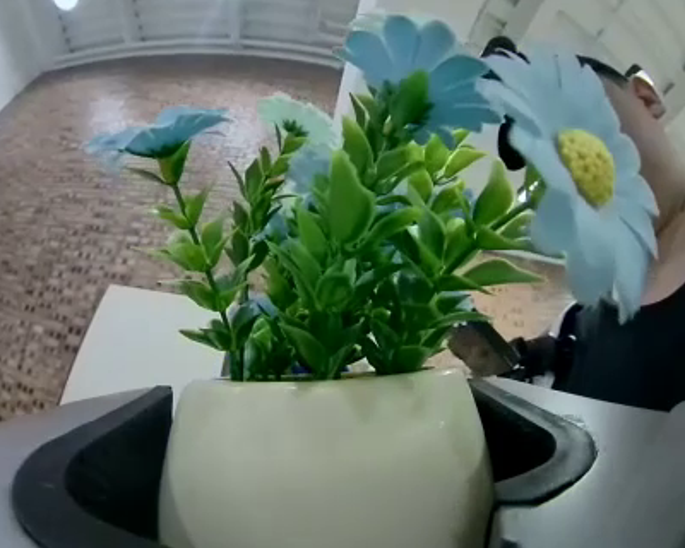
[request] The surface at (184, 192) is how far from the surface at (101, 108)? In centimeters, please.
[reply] 197
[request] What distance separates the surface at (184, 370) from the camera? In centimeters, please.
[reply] 125
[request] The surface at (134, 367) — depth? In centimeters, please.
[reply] 116
